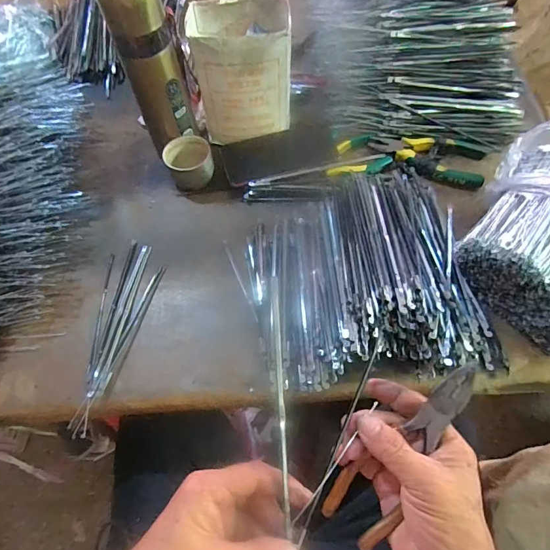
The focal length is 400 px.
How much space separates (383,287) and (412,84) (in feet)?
1.094

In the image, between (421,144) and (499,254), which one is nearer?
(499,254)

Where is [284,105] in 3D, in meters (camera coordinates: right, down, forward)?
(0.012, -0.227, 0.542)

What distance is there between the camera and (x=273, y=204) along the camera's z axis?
535 millimetres

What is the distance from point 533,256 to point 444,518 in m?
0.261

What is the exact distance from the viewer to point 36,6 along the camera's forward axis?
0.749 metres

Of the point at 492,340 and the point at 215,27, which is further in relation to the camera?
the point at 215,27

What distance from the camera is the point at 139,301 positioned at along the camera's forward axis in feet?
1.583

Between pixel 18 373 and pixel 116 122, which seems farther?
pixel 116 122

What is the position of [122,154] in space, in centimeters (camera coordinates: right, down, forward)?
(-22.6, -17.8, 59.3)

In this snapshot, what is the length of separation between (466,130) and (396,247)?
0.261 meters

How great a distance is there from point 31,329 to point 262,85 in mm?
409

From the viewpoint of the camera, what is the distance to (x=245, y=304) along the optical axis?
18.26 inches

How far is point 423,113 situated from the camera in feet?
1.869

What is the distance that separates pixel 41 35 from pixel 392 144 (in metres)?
0.591

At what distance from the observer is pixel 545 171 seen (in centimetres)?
45.1

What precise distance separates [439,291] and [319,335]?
0.127 meters

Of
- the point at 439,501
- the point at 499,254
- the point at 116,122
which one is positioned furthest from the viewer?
the point at 116,122

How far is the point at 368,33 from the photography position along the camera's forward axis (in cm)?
55.5

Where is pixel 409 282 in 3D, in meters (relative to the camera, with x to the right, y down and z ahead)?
(0.134, 0.008, 0.402)

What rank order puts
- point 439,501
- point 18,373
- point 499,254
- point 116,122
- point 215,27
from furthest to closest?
point 116,122, point 215,27, point 18,373, point 499,254, point 439,501

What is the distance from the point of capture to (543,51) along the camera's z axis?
896 millimetres

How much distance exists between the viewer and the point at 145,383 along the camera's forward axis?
0.440 meters
